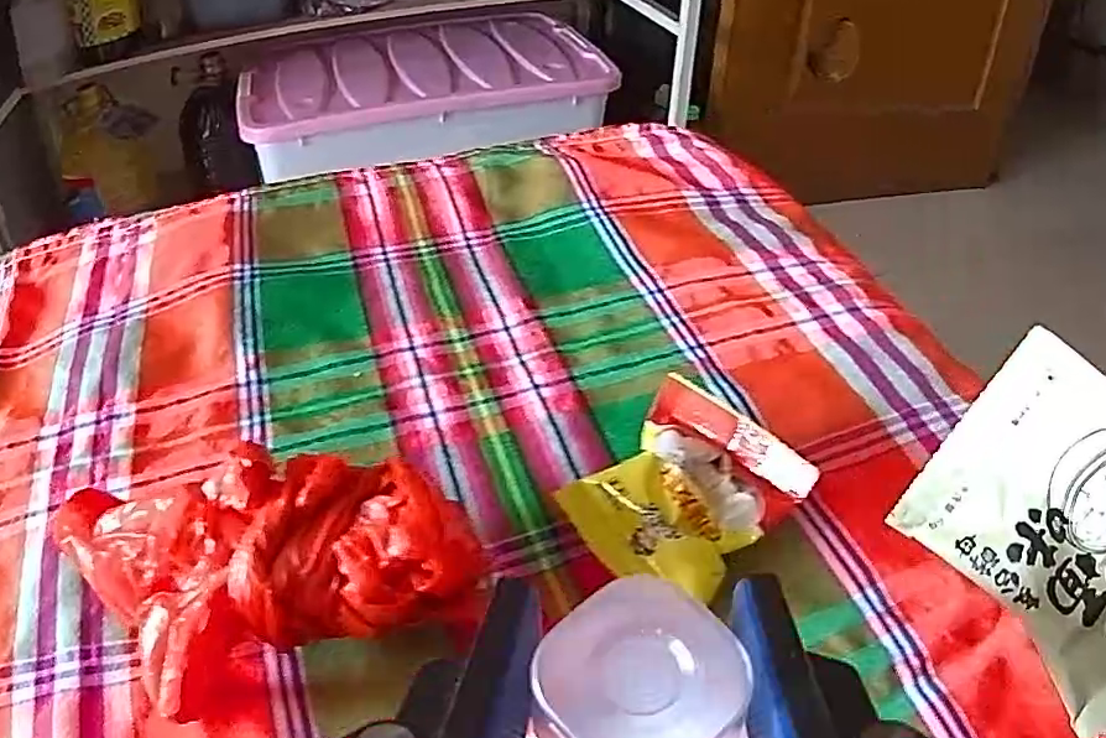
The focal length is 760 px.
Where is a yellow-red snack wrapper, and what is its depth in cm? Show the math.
Position in the image: (687, 488)
Edge pixels: (611, 570), (749, 419)
Size in pixels = √((749 − 611)² + (570 − 419)²) = 205 px
True size ≈ 5.9 cm
Depth = focal length × true size ÷ size in pixels = 760 × 5.9 ÷ 205 = 21.9 cm
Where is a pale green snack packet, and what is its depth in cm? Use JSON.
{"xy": [1058, 525], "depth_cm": 14.1}
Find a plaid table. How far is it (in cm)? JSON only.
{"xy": [24, 415], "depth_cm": 22.3}
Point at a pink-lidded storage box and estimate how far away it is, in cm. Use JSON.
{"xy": [422, 93], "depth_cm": 91.6}
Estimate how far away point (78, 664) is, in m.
0.163
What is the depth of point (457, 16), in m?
1.132
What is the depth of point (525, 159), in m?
0.363
